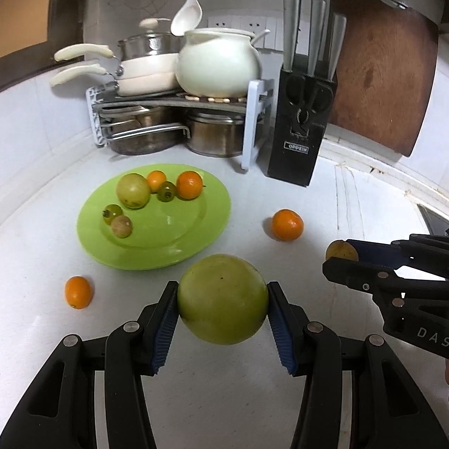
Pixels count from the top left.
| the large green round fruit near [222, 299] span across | 44 millimeters |
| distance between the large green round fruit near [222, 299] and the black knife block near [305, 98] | 301 millimeters |
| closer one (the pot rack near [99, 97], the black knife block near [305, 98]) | The black knife block |
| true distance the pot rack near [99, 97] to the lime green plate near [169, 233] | 410 millimeters |
